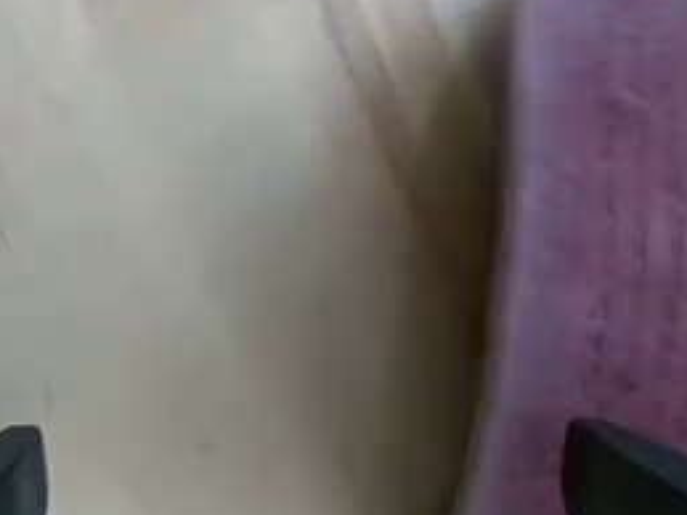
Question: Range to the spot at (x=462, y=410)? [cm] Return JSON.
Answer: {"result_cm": 15.9}

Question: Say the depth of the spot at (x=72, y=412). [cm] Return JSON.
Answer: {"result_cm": 12.1}

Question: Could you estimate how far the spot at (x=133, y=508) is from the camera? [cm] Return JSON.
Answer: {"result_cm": 12.6}

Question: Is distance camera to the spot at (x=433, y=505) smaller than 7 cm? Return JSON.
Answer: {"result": false}

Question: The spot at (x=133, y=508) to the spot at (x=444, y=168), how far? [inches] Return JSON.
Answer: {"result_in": 3.0}

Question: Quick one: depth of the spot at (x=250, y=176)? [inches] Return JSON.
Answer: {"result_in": 5.3}

